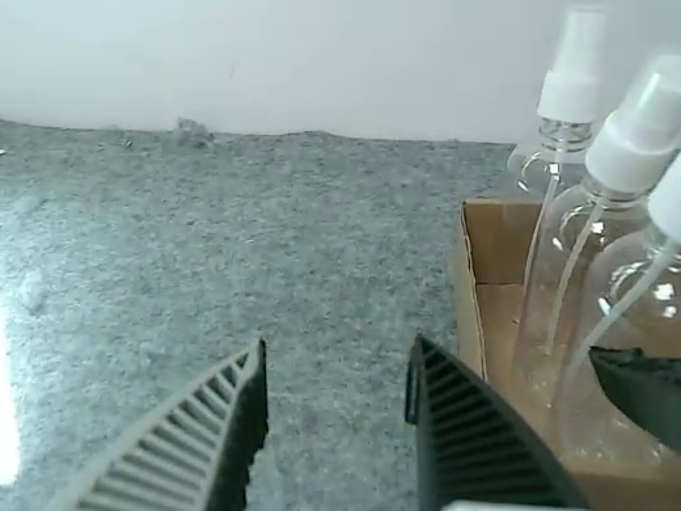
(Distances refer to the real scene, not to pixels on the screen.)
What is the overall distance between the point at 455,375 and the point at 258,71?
0.39m

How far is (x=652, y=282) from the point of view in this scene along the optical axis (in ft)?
0.53

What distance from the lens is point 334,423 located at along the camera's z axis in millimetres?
257

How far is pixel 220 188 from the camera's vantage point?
0.42 m

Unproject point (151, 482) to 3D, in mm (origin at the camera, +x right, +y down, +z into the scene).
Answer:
(-27, 33, 85)

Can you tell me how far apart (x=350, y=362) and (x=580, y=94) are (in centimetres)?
15.3

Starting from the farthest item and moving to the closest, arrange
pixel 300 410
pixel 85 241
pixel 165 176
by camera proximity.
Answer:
pixel 165 176, pixel 85 241, pixel 300 410

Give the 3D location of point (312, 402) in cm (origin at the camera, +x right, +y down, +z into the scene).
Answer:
(-1.3, 6.7, 26.7)

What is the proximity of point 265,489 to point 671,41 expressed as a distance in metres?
0.39

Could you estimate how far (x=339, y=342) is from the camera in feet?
0.97

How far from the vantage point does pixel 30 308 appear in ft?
1.07

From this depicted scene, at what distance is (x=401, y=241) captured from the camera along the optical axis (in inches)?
14.20

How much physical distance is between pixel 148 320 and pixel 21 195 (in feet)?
0.60

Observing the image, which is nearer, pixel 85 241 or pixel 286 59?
pixel 85 241

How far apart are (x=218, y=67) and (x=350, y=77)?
10.4 centimetres

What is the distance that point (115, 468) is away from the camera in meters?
0.09

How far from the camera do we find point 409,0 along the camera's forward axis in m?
0.41

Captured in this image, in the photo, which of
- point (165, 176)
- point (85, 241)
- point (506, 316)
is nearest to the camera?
point (506, 316)

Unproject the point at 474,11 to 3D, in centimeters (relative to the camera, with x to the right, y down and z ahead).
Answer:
(9.2, -16.8, 40.9)

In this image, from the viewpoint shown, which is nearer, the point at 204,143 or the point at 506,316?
the point at 506,316

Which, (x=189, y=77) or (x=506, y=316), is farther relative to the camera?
(x=189, y=77)

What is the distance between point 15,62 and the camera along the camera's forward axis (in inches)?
18.99
